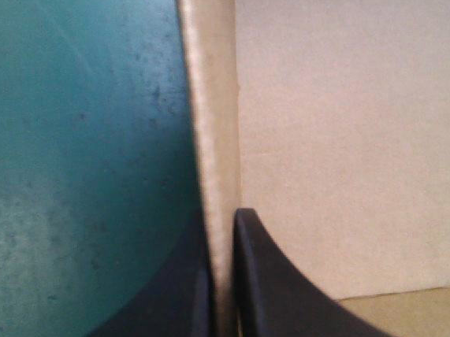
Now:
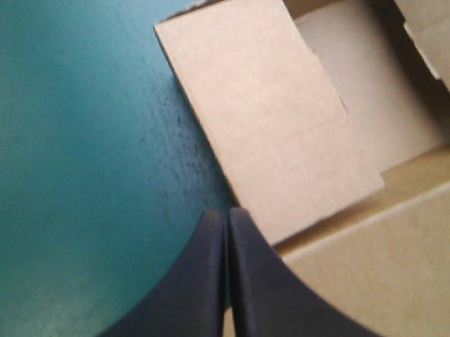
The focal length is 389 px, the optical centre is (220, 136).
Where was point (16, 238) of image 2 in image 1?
out of view
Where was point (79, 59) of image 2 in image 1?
out of view
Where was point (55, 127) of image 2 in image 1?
out of view
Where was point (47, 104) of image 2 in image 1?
out of view
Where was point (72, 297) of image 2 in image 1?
out of view
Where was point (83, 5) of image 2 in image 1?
out of view
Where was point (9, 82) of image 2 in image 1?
out of view
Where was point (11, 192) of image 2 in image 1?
out of view
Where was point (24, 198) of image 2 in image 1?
out of view
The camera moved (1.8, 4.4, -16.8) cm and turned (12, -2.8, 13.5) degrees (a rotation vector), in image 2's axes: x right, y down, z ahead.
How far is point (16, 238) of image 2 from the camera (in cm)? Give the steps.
Same point in image 1: out of view, so can't triangulate
Estimated depth: about 36.1 cm
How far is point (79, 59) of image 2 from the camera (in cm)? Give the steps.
Same point in image 1: out of view, so can't triangulate
Estimated depth: about 39.8 cm
